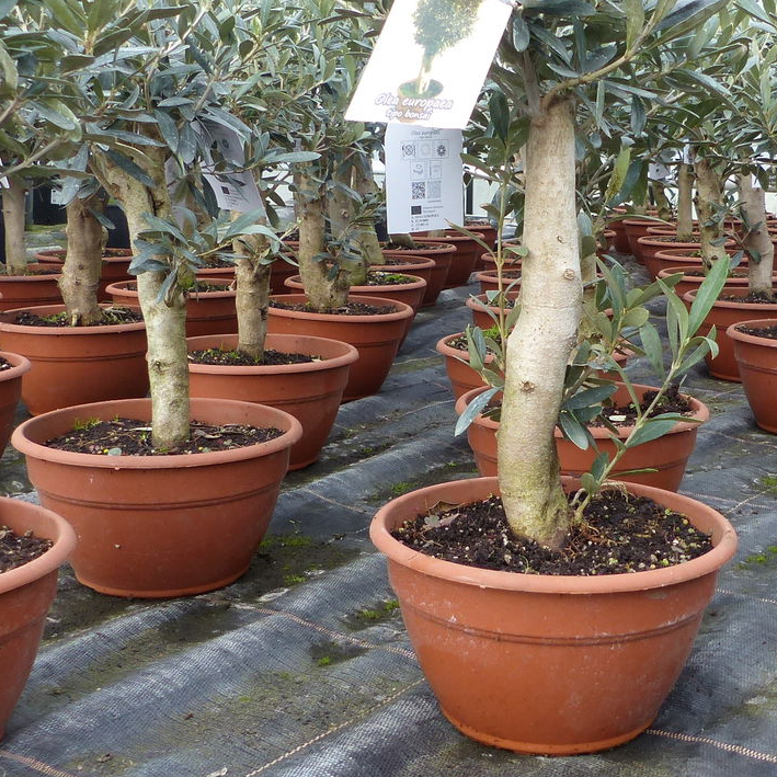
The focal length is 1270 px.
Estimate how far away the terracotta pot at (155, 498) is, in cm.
124.4
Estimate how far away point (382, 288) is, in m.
2.233
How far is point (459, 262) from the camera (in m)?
3.115
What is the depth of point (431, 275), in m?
2.776
